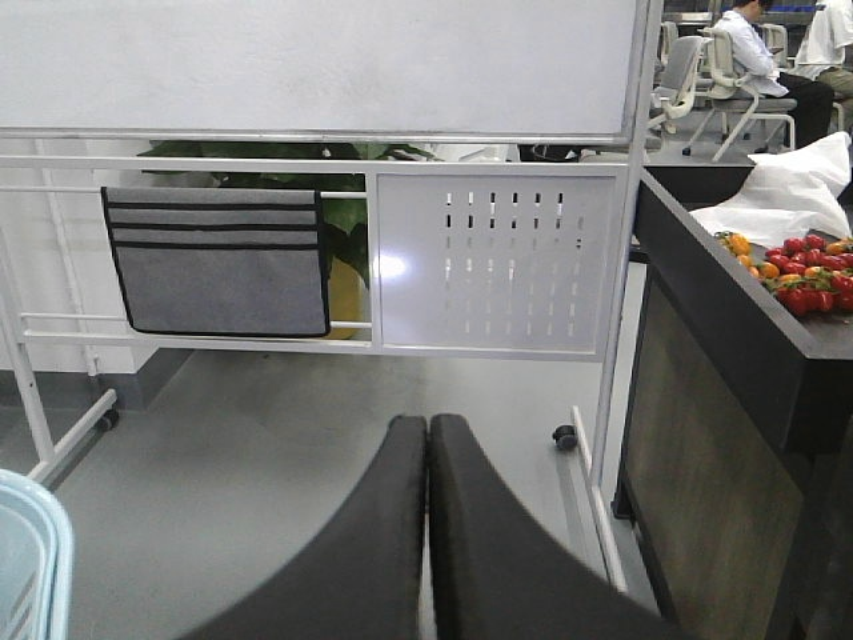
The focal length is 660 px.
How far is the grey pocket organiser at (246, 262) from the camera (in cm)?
124.8
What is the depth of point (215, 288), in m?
1.250
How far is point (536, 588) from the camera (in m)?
0.066
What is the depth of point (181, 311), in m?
1.283
